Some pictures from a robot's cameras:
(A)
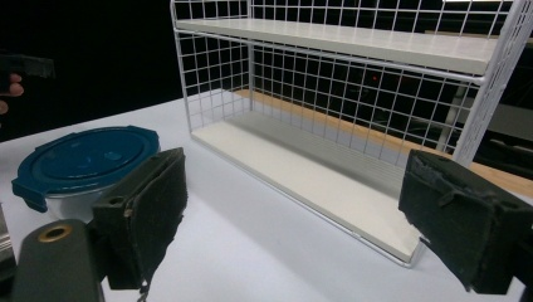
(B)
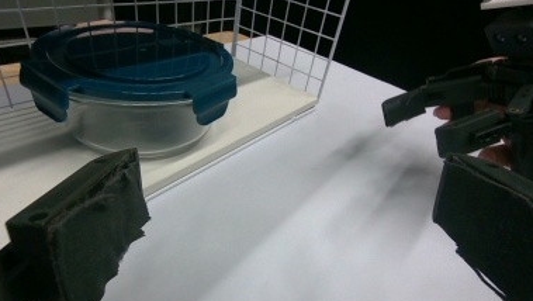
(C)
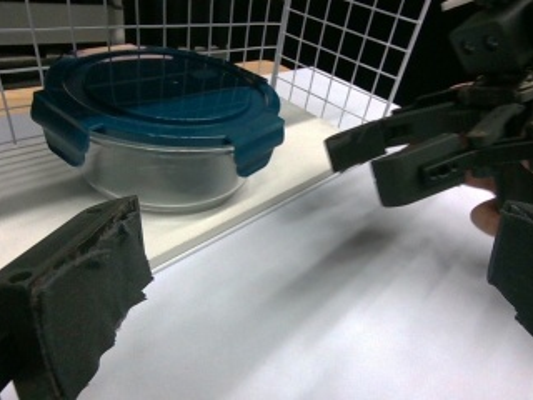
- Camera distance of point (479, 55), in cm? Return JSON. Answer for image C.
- {"answer_cm": 20}
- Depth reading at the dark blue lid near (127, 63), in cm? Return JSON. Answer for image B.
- {"answer_cm": 26}
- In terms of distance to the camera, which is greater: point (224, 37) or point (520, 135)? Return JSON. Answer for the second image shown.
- {"answer": "point (224, 37)"}
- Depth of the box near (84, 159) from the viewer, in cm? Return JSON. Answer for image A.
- {"answer_cm": 31}
